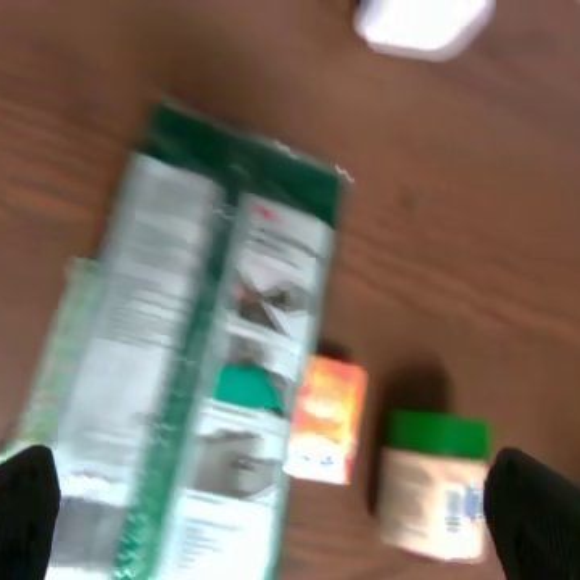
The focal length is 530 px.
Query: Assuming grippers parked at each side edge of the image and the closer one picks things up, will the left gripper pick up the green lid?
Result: no
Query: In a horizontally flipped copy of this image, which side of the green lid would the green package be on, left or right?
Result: right
